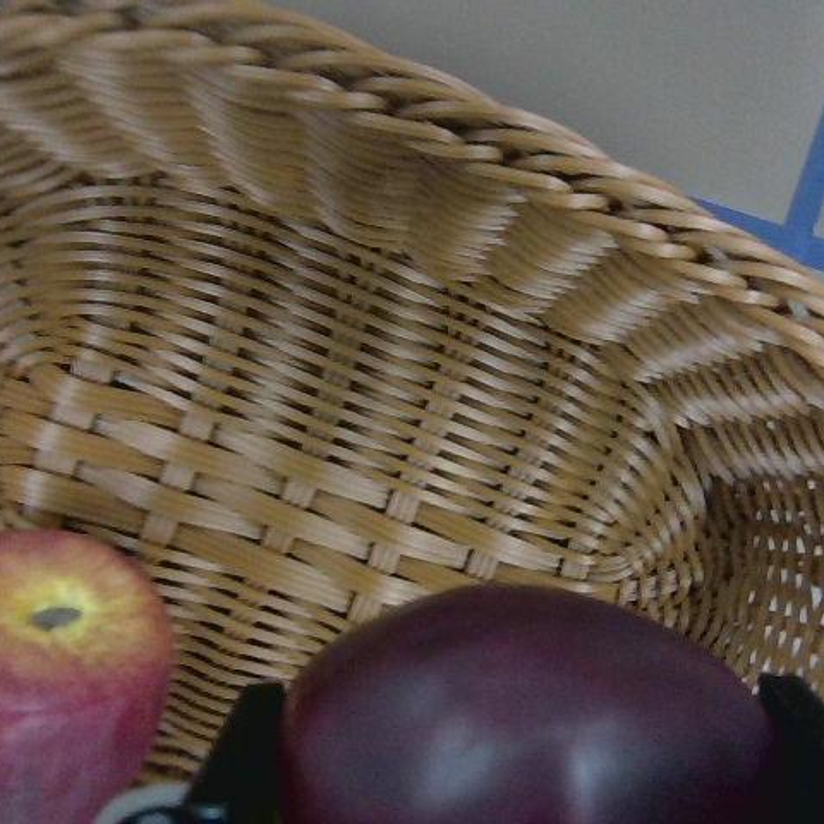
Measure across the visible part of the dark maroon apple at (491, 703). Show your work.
True size ≈ 8.5 cm
Edge pixels: (287, 703), (759, 703)
Size in the image = 759 − 287 = 472 px
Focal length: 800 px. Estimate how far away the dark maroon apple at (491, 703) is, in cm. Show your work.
Depth = focal length × true size ÷ size in the image = 800 × 8.5 ÷ 472 = 14.4 cm
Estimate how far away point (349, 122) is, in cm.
17.5
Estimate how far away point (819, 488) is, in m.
0.229
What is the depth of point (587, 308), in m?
0.225
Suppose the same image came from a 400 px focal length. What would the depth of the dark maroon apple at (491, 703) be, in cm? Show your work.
Depth = focal length × true size ÷ size in the image = 400 × 8.5 ÷ 472 = 7.2 cm
